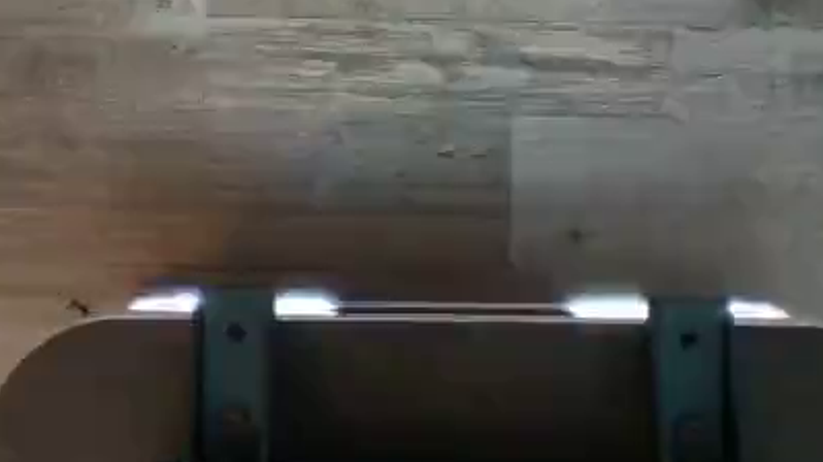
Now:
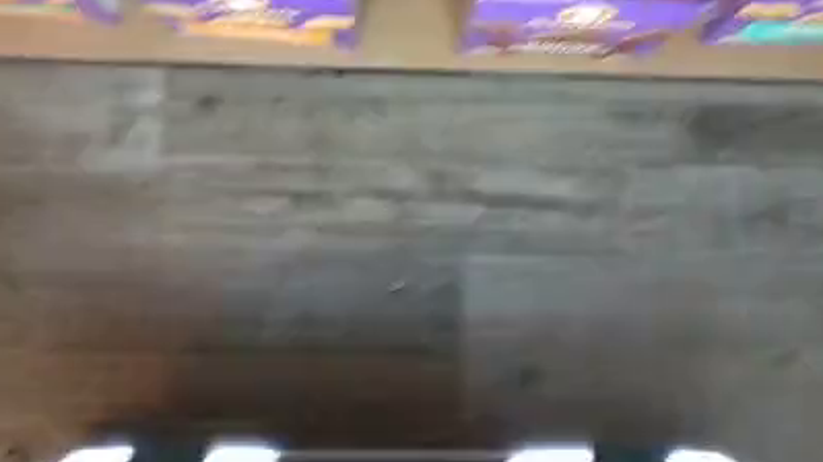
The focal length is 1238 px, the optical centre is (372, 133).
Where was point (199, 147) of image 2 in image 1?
[245, 10]
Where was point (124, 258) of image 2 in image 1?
[174, 121]
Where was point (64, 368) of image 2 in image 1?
[118, 227]
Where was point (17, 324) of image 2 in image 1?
[71, 185]
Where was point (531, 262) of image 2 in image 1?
[578, 125]
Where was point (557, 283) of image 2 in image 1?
[604, 146]
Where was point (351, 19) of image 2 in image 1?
out of view
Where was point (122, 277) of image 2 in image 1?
[172, 139]
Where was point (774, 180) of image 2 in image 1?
out of view
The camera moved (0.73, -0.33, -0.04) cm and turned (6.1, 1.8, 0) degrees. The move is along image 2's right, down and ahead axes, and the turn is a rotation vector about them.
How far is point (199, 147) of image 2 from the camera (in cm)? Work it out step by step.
Same point in image 1: (245, 10)
Lens distortion: small
Without the rotation = (245, 10) rotated by (-6.1, -1.8, 0) degrees = (206, 142)
Parallax in x = 206 - 199 = 7 px, too small to triangulate
Estimated depth ≈ 101.0 cm
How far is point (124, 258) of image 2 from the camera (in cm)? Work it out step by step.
Same point in image 1: (174, 121)
Lens distortion: small
Without the rotation = (174, 121) rotated by (-6.1, -1.8, 0) degrees = (133, 253)
Parallax in x = 133 - 124 = 9 px, too small to triangulate
Estimated depth ≈ 100.2 cm
